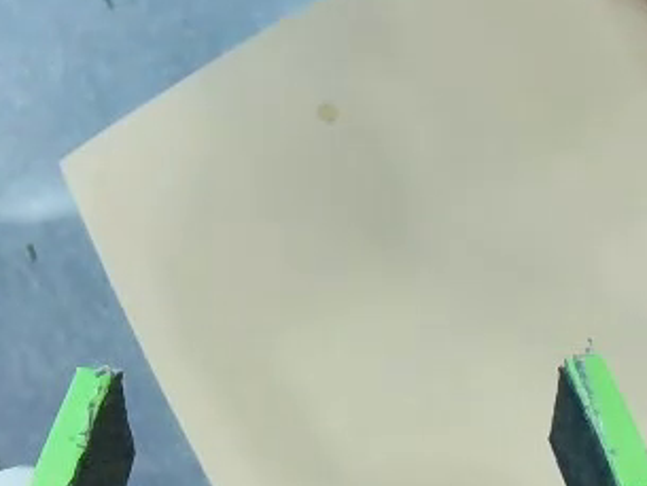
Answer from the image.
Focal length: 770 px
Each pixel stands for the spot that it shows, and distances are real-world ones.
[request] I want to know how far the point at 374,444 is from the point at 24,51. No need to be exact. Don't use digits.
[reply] one hundred fifty-one centimetres
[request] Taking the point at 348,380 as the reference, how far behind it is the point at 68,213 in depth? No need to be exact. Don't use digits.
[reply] one hundred five centimetres
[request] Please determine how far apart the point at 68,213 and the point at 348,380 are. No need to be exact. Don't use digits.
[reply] one hundred twenty-three centimetres
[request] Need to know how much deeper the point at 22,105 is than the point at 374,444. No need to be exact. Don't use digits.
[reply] one hundred ten centimetres
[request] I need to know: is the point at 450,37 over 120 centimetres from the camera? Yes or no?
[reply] no
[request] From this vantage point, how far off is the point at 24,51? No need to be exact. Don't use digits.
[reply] one hundred seventy-seven centimetres
